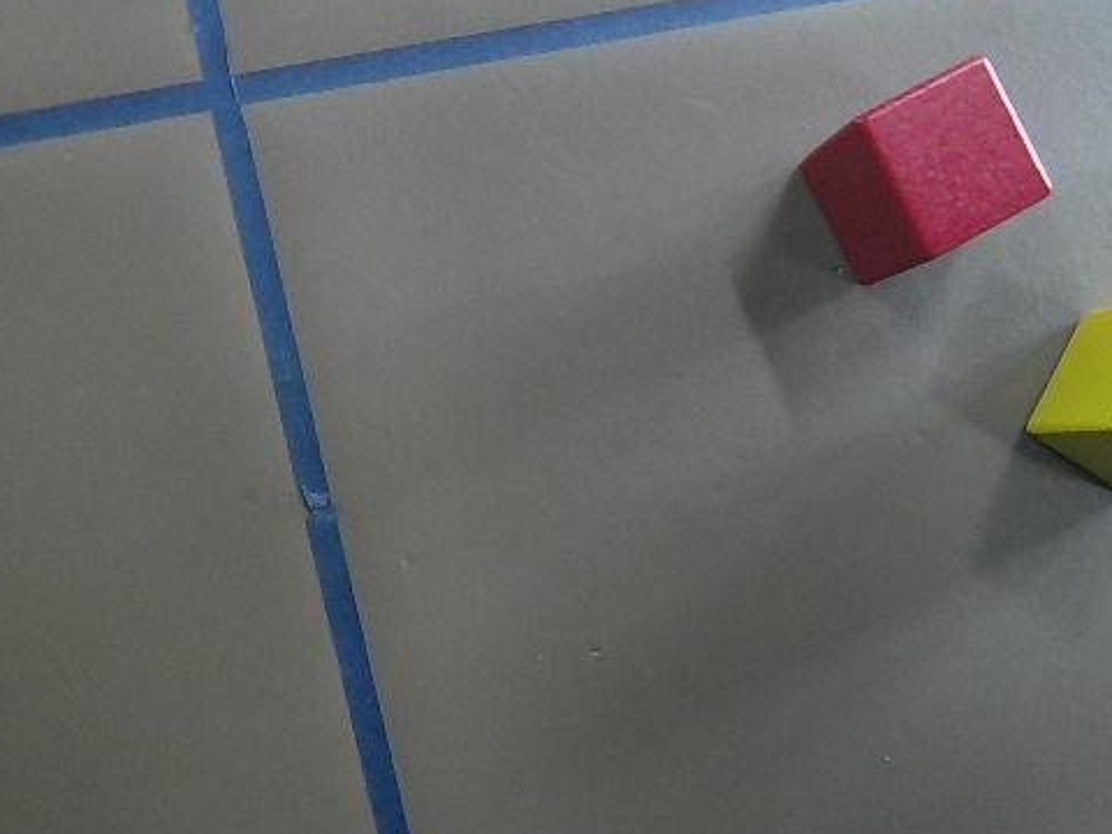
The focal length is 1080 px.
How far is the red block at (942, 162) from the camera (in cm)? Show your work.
True size ≈ 6.5 cm
Edge pixels: (828, 222), (1019, 123)
Apparent size = √((1019 − 828)² + (222 − 123)²) = 215 px
Distance = focal length × true size / apparent size = 1080 × 6.5 / 215 = 32.7 cm
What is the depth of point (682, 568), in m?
0.360
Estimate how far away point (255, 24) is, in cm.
34.3
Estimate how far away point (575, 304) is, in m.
0.357
